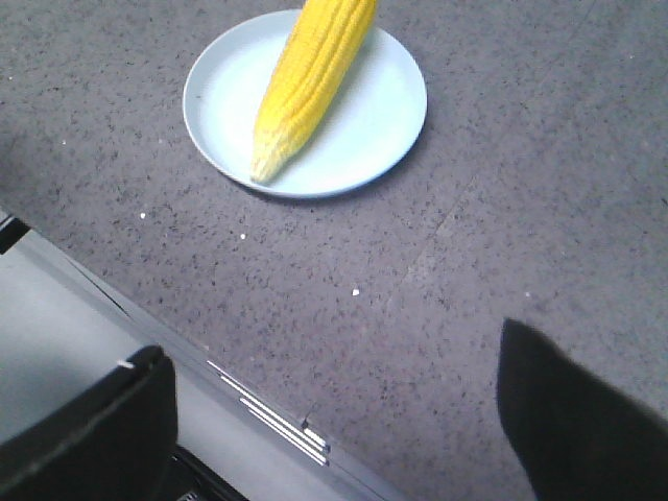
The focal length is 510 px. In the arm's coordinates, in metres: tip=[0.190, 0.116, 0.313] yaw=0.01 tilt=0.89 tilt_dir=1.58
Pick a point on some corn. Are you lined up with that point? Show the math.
Corn: at (324, 44)
Going straight down, the gripper lands at: (342, 476)
Error right in the picture ≈ -0.007 m
Error up in the picture ≈ 0.275 m
Picture right, in the arm's axes = (cos(yaw), sin(yaw)) = (cos(0.01), sin(0.01)) = (1.000, 0.010)
Picture up, in the arm's axes = (-sin(yaw), cos(yaw)) = (-0.010, 1.000)
Move = error right · picture right + error up · picture up = -0.007 · (1.000, 0.010) + 0.275 · (-0.010, 1.000) = (-0.010, 0.275) m
Goal = tip + move = (0.190, 0.116) + (-0.010, 0.275) = (0.180, 0.391) m
Distance to move = √((-0.010)² + 0.275²) = 0.275 m
Lined up (within 0.02 m)? 0.275 ≥ 0.02, so no
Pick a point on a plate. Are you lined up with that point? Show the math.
Plate: at (372, 122)
Going straight down, the gripper lands at: (342, 476)
Error right in the picture ≈ 0.028 m
Error up in the picture ≈ 0.249 m
Picture right, in the arm's axes = (cos(yaw), sin(yaw)) = (cos(0.01), sin(0.01)) = (1.000, 0.010)
Picture up, in the arm's axes = (-sin(yaw), cos(yaw)) = (-0.010, 1.000)
Move = error right · picture right + error up · picture up = 0.028 · (1.000, 0.010) + 0.249 · (-0.010, 1.000) = (0.026, 0.249) m
Goal = tip + move = (0.190, 0.116) + (0.026, 0.249) = (0.216, 0.365) m
Distance to move = √(0.026² + 0.249²) = 0.250 m
Lined up (within 0.02 m)? 0.250 ≥ 0.02, so no
